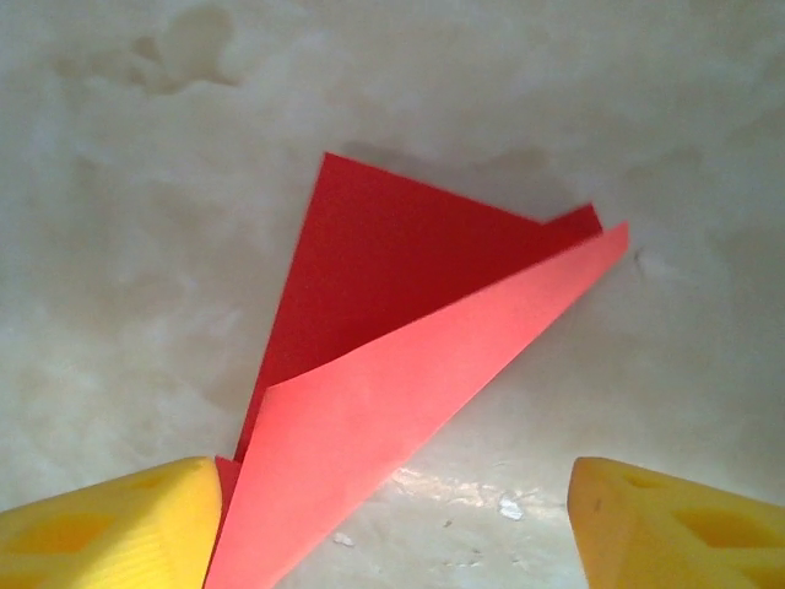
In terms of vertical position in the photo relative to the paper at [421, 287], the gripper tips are further down.
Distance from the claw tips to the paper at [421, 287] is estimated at 2.3in.
